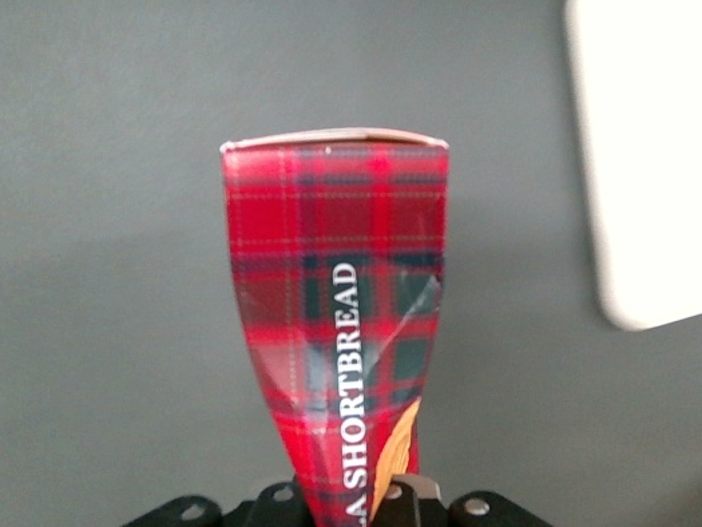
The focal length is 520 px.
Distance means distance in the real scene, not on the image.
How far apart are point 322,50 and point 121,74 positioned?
0.122 m

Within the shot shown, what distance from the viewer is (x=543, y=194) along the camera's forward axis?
1.174 feet

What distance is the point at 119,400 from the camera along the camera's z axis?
0.347 m

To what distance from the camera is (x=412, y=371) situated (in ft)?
0.340

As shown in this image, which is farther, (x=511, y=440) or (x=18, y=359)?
(x=511, y=440)

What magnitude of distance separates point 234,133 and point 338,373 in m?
0.264

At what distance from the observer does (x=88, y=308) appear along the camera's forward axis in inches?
13.28

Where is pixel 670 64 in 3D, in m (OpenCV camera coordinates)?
(0.225, -0.140, 0.354)

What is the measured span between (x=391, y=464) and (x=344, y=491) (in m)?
0.011

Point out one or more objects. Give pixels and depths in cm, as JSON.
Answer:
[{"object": "box", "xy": [340, 353], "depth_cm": 10.0}]

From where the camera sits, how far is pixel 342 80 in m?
0.335

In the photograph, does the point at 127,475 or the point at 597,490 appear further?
the point at 597,490

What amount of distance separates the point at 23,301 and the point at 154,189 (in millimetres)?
107

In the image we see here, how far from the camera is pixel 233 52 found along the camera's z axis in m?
0.327

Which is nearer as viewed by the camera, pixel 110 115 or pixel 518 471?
pixel 110 115

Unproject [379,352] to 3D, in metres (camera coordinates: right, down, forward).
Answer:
(0.006, 0.017, 0.101)

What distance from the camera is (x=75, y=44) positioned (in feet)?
1.042

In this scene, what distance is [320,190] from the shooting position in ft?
0.319
